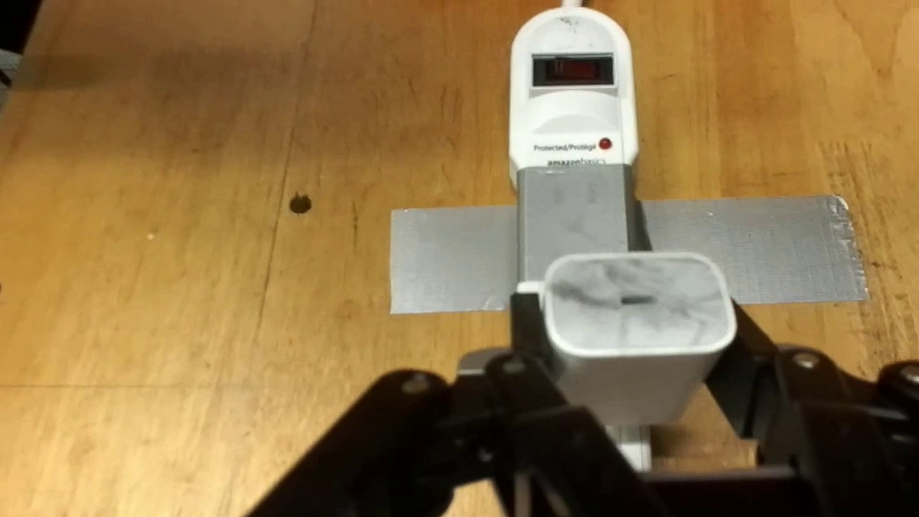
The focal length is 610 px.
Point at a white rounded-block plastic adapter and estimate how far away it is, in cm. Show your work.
Pixel: (638, 307)
Endpoints: (550, 342), (735, 334)
Span in pixels = sqrt((735 - 550)^2 + (342 - 334)^2) = 185 px
Actual span ≈ 4.2 cm
Depth = focal length * actual span / span in pixels = 610 * 4.2 / 185 = 13.8 cm
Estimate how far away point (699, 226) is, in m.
0.25
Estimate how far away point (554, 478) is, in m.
0.09
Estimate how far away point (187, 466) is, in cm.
22.7
